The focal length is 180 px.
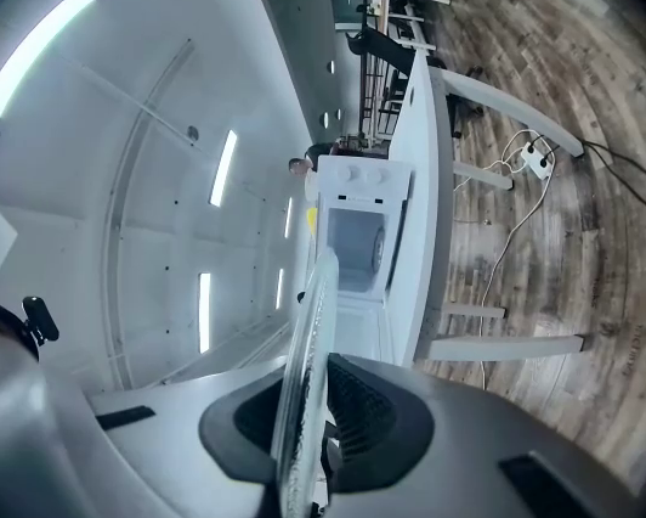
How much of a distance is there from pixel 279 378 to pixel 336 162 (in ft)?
1.568

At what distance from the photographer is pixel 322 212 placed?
1.724 feet

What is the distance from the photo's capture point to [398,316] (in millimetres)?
436

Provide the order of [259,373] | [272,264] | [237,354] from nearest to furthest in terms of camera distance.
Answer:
[259,373]
[237,354]
[272,264]

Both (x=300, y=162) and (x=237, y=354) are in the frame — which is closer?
(x=300, y=162)

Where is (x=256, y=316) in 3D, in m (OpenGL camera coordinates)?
(-1.860, -1.611, -4.813)

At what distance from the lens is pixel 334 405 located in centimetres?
9.0

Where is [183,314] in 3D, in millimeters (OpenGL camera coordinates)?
(-2406, -931, -2626)

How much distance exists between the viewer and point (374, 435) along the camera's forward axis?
0.058 metres

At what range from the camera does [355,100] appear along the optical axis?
369.2 centimetres

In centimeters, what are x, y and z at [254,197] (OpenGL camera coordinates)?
(-167.0, 151.4, -423.2)

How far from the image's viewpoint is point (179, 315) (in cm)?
252.0

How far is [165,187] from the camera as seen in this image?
2092 mm

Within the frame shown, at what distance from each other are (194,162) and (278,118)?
80.36 inches

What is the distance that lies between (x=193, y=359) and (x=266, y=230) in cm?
354.4

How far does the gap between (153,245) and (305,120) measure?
396.5 cm

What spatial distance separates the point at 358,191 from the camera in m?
0.457

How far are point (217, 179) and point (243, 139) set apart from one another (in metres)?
1.252

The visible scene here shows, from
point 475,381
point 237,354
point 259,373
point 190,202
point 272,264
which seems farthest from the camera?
point 272,264

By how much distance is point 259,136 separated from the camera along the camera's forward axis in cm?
327.1

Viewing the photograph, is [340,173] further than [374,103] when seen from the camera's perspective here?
No

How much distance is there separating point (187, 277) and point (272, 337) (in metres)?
2.605

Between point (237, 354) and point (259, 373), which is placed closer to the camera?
point (259, 373)
